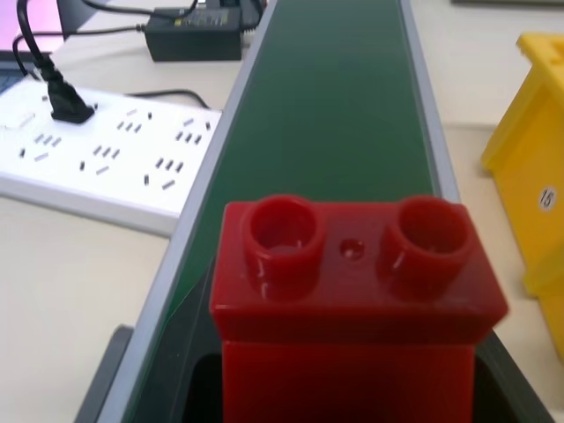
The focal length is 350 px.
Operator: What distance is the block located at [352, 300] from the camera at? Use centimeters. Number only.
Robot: 5
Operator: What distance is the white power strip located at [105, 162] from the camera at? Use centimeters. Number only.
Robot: 20
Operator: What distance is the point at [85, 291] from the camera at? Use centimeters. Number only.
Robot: 17
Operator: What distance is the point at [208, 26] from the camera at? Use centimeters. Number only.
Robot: 31
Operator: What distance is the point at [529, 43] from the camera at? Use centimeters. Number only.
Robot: 17
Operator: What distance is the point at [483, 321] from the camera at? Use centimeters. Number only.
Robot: 5
